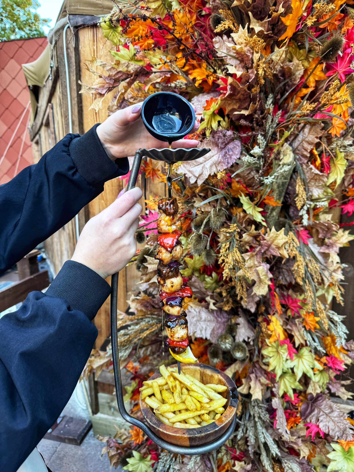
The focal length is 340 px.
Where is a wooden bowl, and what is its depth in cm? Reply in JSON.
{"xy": [203, 430], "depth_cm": 47.0}
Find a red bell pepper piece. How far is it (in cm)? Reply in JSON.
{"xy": [178, 293], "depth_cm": 50.9}
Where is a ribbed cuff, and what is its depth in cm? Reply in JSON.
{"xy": [79, 288], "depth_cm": 49.8}
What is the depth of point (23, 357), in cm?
44.2
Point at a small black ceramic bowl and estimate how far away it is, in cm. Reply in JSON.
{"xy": [167, 116], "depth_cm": 50.7}
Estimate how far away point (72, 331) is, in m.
0.471
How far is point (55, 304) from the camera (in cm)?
47.8
